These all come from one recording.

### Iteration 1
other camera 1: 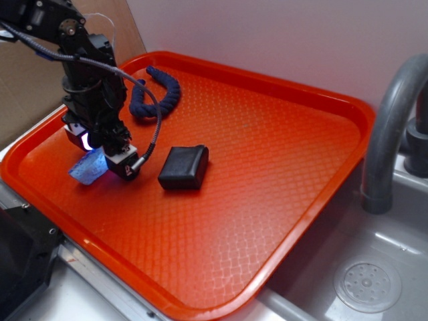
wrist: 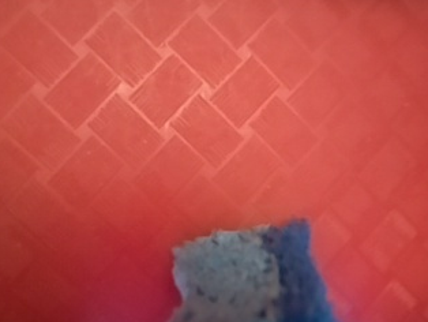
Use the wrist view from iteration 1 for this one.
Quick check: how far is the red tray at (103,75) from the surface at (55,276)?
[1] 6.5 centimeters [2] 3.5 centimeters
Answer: [2]

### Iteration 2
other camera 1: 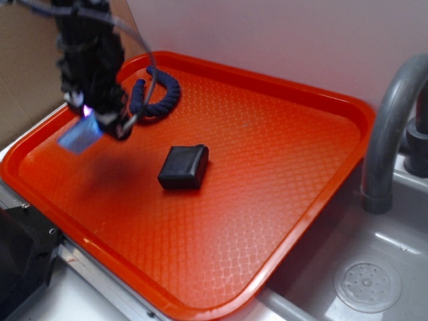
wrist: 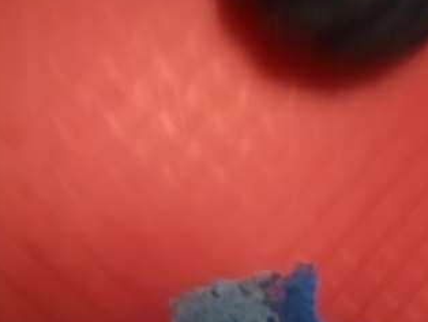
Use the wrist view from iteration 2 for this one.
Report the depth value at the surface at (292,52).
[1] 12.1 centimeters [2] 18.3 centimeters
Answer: [1]
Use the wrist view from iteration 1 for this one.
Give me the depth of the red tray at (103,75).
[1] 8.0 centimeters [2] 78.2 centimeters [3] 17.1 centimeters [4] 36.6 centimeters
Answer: [1]
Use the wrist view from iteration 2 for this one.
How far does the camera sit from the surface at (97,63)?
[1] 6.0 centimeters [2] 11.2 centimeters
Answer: [2]
